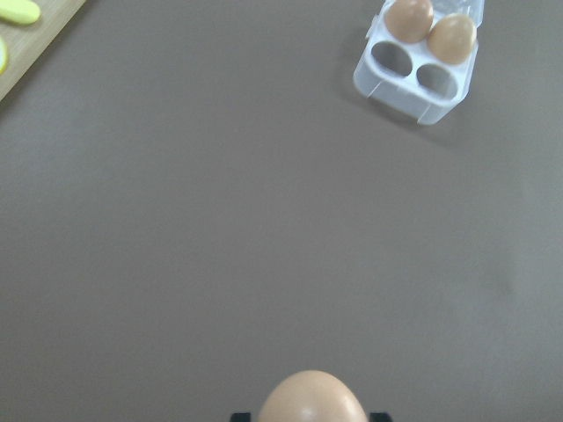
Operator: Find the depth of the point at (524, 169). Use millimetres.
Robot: About 389 millimetres.
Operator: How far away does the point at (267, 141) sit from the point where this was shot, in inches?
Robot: Somewhere near 13.4 inches.
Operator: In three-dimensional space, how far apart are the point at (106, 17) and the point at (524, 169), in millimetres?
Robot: Roughly 404 millimetres.
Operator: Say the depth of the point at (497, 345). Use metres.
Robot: The depth is 0.319 metres.
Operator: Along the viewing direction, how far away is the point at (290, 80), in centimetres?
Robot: 36.9 centimetres.
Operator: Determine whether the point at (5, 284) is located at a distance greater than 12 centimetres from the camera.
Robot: Yep
